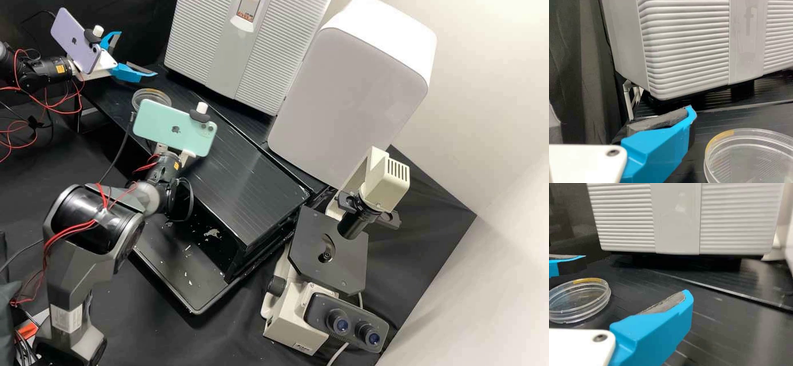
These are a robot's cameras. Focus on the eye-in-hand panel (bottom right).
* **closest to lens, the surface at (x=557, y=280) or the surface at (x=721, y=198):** the surface at (x=721, y=198)
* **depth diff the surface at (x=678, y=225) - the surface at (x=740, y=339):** 0.118 meters
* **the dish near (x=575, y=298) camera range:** 0.277 meters
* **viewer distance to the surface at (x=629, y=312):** 0.245 meters
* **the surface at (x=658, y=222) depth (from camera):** 0.320 meters
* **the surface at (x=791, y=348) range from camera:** 0.183 meters
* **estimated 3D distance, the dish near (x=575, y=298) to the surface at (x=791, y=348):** 0.286 meters
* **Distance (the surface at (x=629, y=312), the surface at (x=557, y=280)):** 0.192 meters
